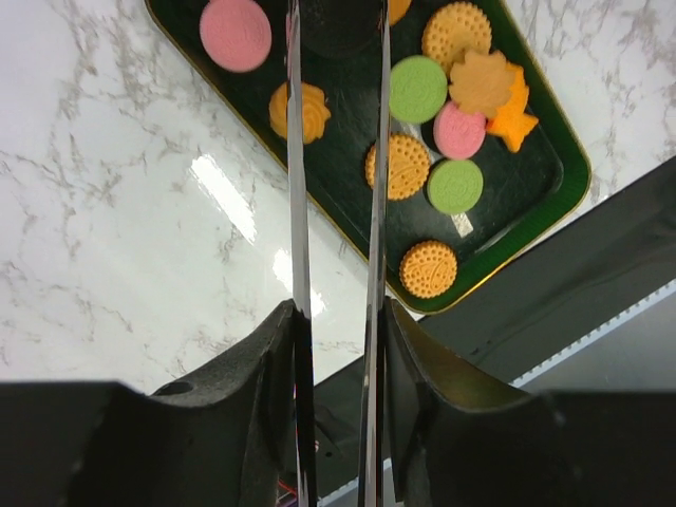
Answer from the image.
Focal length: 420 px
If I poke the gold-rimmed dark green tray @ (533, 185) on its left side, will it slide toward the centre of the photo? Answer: no
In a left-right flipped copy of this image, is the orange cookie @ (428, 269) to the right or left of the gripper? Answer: left
